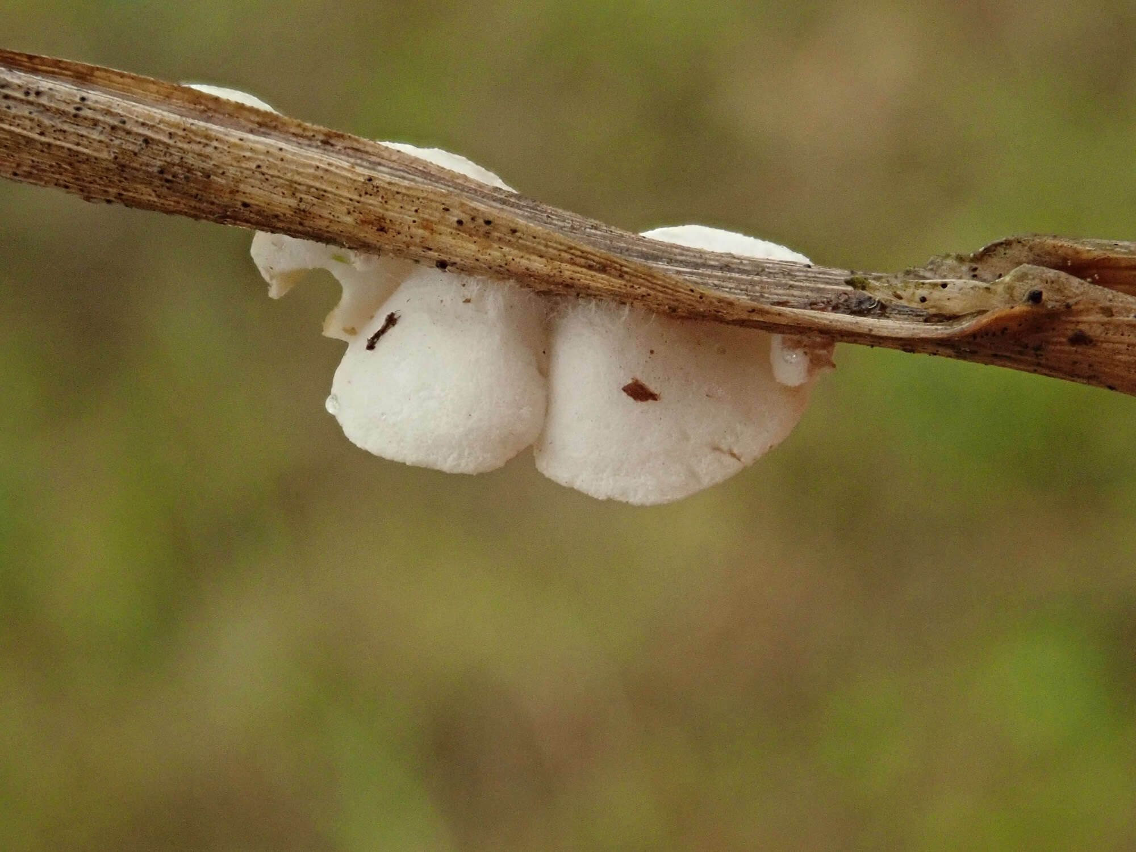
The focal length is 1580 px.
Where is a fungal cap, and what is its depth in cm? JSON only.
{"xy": [662, 393], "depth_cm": 5.2}
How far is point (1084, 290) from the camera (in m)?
0.047
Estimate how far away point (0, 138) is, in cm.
4.8
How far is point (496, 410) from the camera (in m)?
0.050
